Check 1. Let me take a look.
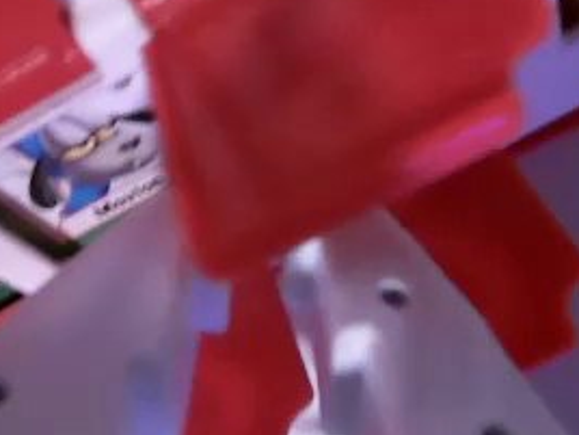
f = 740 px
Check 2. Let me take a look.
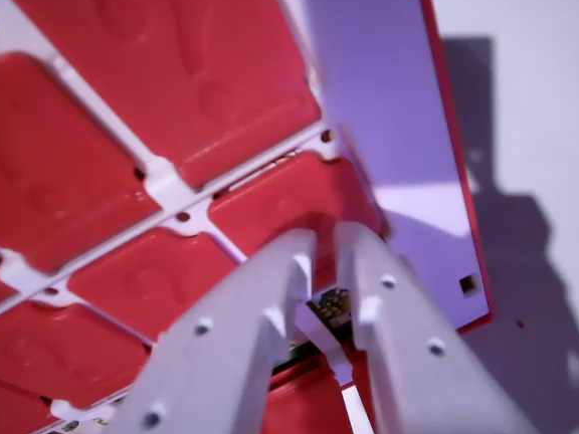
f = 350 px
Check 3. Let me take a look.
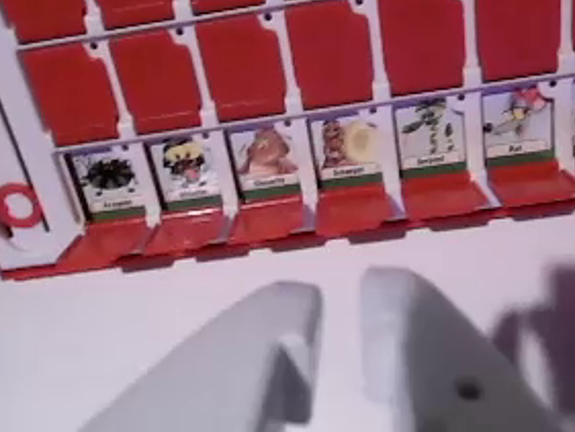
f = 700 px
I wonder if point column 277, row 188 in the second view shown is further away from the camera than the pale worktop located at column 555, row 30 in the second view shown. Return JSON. {"result": false}
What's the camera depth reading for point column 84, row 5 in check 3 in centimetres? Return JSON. {"result_cm": 23.7}
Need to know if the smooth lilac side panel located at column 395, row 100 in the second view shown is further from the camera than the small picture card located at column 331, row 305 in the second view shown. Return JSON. {"result": false}
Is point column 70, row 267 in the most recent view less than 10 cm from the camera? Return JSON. {"result": false}
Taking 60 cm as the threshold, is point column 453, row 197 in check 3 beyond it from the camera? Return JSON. {"result": false}
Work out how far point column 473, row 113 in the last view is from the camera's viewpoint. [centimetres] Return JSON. {"result_cm": 25.3}
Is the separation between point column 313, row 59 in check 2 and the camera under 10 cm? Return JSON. {"result": true}
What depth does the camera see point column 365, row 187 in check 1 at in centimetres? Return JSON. {"result_cm": 4.7}
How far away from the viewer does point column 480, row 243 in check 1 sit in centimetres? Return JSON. {"result_cm": 9.0}
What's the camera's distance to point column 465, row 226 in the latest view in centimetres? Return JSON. {"result_cm": 27.7}
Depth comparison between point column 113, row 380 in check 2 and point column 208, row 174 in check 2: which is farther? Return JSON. {"result": "point column 113, row 380 in check 2"}
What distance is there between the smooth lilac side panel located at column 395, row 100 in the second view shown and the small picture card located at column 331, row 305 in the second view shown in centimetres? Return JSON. {"result_cm": 6.4}
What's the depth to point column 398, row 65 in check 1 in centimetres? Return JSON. {"result_cm": 5.1}
